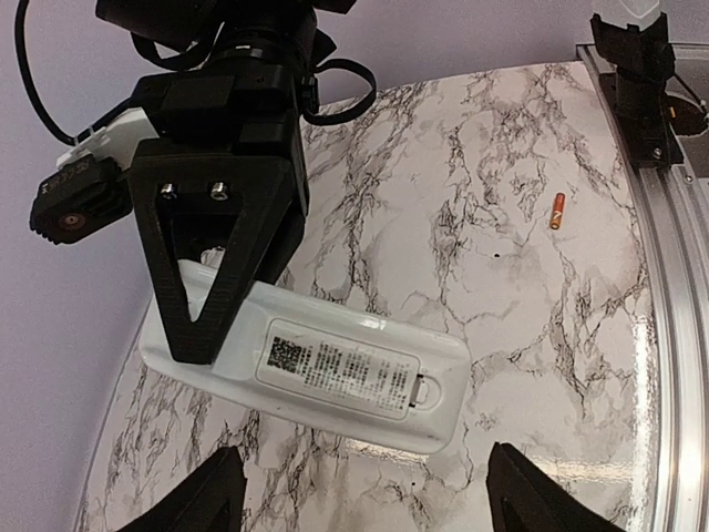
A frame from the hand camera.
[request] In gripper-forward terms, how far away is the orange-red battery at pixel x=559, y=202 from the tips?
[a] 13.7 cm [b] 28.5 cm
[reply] b
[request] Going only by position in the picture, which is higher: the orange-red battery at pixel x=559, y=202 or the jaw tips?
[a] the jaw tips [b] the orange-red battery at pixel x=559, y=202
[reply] b
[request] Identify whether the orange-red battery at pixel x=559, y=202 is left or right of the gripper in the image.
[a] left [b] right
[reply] b
